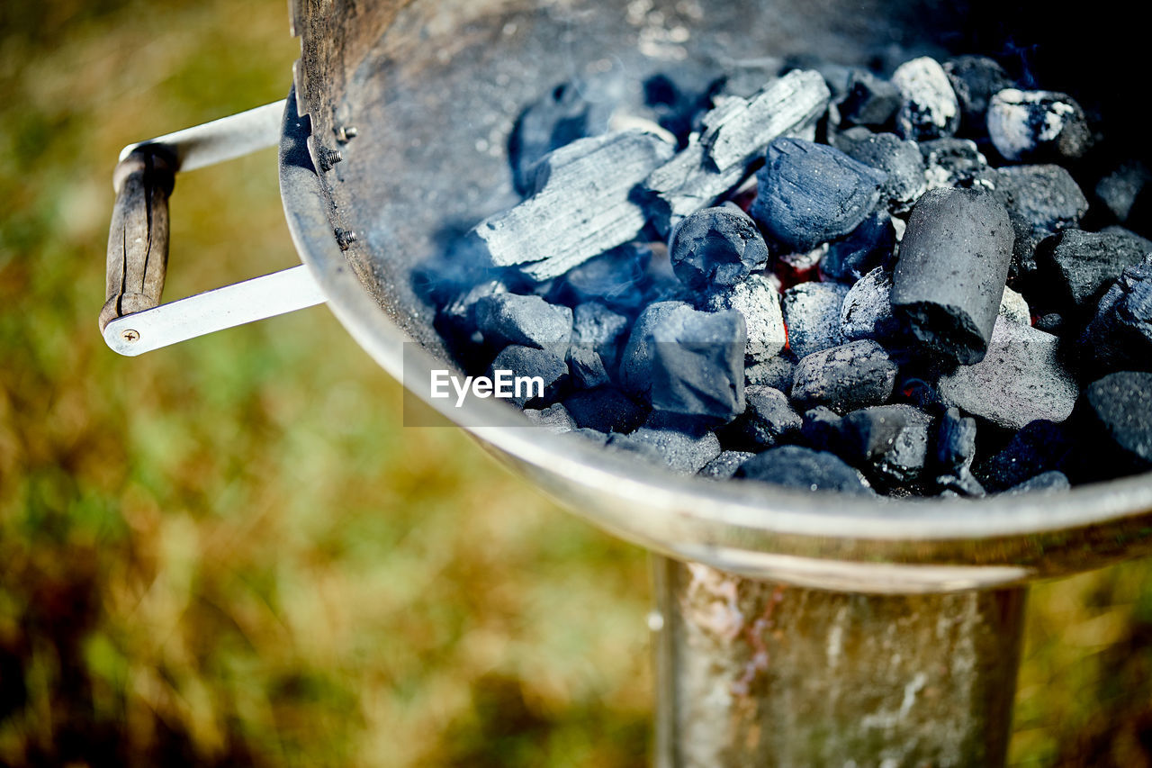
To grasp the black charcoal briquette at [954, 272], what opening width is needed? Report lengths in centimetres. 3.9
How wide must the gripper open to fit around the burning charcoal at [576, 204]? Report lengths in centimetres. 4.6
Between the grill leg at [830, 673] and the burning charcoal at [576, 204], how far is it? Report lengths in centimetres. 21.9
